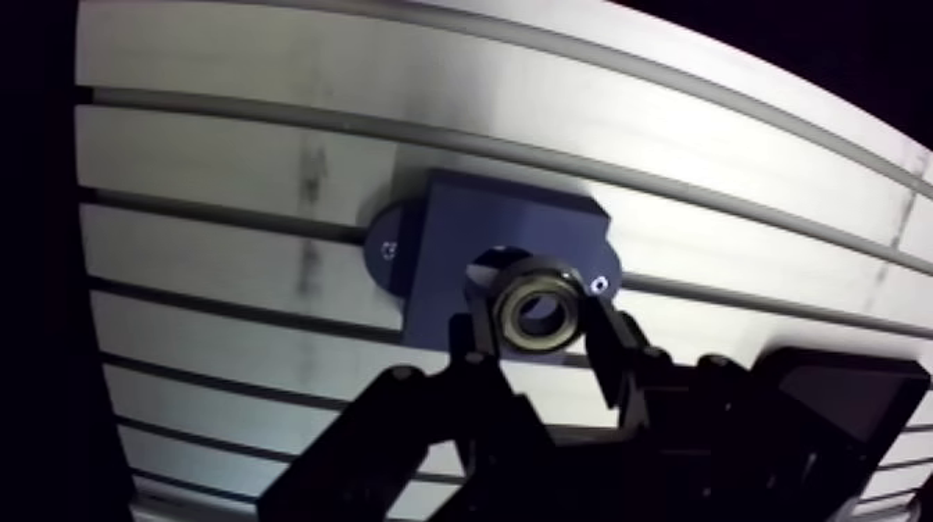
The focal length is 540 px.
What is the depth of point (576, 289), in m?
0.17
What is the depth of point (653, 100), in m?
0.21
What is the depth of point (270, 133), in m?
0.21
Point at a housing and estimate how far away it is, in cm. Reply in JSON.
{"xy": [500, 236], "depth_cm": 21.3}
